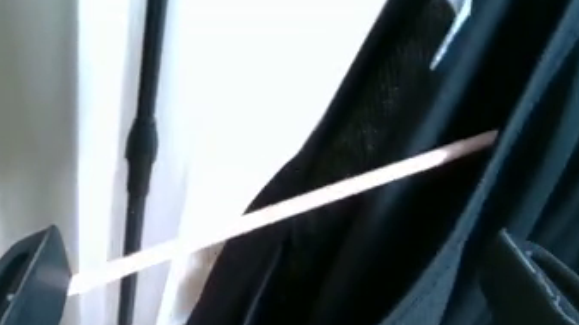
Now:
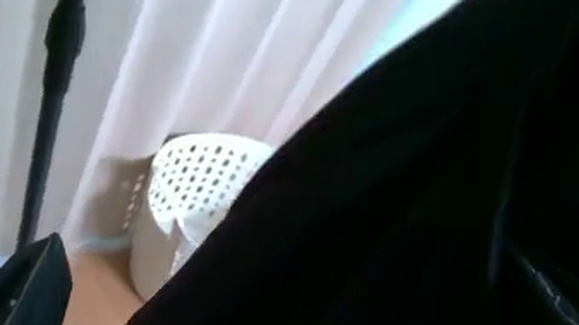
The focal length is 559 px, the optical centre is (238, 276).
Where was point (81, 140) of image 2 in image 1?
[168, 230]
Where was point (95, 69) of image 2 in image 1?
[175, 167]
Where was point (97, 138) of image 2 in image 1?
[182, 227]
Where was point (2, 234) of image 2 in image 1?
[106, 321]
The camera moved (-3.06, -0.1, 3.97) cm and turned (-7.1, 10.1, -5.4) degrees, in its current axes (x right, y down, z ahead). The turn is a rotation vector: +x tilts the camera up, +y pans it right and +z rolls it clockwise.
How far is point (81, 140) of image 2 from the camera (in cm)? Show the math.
Same point in image 1: (168, 230)
Lens distortion: small
With the camera's turn undone = (168, 230) rotated by (7.1, -10.1, 5.4) degrees = (71, 144)
Shift in x = 71 - 81 = -10 px
Pixels from centre = 71 - 238 = -167 px
Depth = (focal length × move right - pixels from centre × move ahead) / shift = (559 × (-3.06) - (-167) × 3.97) / (-10) = (-1710.54 - (-662.99)) / (-10) = -1047.55 / (-10) = 104.8 cm
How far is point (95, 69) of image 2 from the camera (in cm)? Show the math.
Same point in image 1: (175, 167)
Lens distortion: small
With the camera's turn undone = (175, 167) rotated by (7.1, -10.1, 5.4) degrees = (83, 77)
Shift in x = 83 - 95 = -12 px
Pixels from centre = 83 - 238 = -155 px
Depth = (focal length × move right - pixels from centre × move ahead) / shift = (559 × (-3.06) - (-155) × 3.97) / (-12) = (-1710.54 - (-615.35)) / (-12) = -1095.19 / (-12) = 91.3 cm
